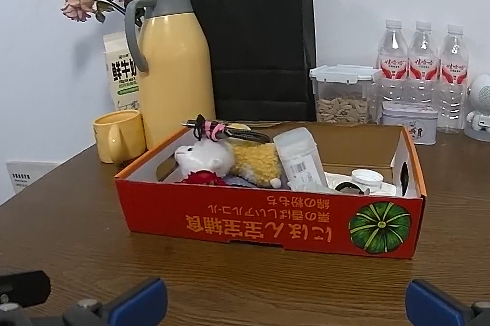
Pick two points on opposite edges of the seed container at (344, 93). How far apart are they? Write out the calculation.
True size ≈ 11.2 cm
Opposite edges: (314, 96), (375, 92)
Size in pixels = √((375 - 314)² + (96 - 92)²) = 61 px
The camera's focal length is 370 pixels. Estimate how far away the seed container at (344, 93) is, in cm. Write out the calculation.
Depth = focal length × true size / size in pixels = 370 × 11.2 / 61 = 67.9 cm
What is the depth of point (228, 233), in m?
0.375
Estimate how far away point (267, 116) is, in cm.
71.2
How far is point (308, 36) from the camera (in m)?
0.651
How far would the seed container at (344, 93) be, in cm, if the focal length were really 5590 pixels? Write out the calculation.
Depth = focal length × true size / size in pixels = 5590 × 11.2 / 61 = 1026.4 cm
